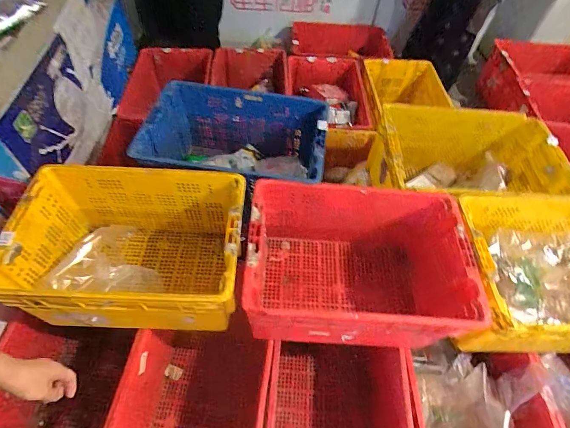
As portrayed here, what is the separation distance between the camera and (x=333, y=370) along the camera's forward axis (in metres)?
1.267

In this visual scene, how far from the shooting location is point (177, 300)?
2.551 ft

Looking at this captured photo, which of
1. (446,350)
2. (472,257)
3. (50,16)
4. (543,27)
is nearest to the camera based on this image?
(472,257)

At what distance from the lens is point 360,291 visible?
43.21 inches

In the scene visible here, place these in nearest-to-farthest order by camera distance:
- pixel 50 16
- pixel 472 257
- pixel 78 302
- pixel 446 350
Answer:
pixel 78 302 < pixel 472 257 < pixel 50 16 < pixel 446 350

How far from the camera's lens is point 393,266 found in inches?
43.49

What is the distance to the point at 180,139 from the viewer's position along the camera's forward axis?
151.0 cm

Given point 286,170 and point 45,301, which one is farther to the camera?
point 286,170

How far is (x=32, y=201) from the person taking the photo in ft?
2.906

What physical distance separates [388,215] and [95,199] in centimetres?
91.9

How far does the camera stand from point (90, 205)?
107.2 centimetres

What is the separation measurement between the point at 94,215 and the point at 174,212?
0.255 m

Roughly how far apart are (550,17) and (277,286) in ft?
7.640

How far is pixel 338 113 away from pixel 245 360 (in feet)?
4.047

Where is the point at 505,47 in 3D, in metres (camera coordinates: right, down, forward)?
(1.335, -1.004, 2.054)

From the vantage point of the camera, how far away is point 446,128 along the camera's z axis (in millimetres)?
1267

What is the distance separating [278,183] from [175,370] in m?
0.781

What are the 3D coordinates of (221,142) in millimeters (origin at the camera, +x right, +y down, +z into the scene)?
(-284, -321, 1511)

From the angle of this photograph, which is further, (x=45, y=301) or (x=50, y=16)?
(x=50, y=16)

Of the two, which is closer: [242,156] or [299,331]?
[299,331]

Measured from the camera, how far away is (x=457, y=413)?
1.082 metres

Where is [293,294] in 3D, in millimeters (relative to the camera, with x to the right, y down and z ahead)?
(29, 262, 1102)

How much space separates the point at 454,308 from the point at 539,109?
5.793 ft
